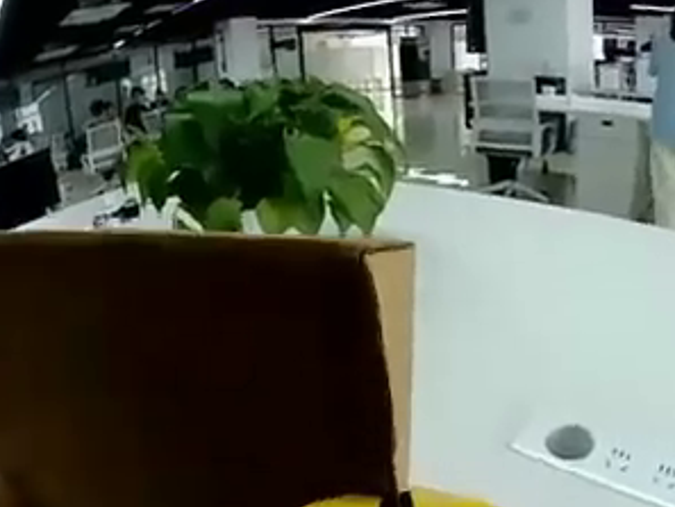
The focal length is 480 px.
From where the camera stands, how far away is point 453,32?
17.354 feet

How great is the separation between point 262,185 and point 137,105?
6116mm

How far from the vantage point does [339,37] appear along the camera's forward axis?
18.258 feet

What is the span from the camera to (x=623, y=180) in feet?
8.245

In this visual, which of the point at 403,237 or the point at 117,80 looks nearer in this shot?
the point at 403,237

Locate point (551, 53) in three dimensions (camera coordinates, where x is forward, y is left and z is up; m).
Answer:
(4.424, -2.206, 2.179)

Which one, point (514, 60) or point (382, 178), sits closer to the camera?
point (382, 178)

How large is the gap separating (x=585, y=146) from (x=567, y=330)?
2637mm

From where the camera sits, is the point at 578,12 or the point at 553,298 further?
the point at 578,12

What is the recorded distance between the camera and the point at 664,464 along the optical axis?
0.916 feet

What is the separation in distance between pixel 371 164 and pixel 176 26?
6.315 meters

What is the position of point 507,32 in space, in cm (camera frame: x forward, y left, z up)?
(470.8, -182.8, 250.2)

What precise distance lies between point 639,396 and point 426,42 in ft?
19.001

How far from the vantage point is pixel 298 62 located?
578.3cm

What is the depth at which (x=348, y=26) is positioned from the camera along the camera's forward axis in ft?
18.223

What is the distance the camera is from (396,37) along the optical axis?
17.962 ft

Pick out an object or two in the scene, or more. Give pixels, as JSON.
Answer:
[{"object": "lid", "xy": [178, 392]}]

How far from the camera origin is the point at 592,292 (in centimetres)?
54.0
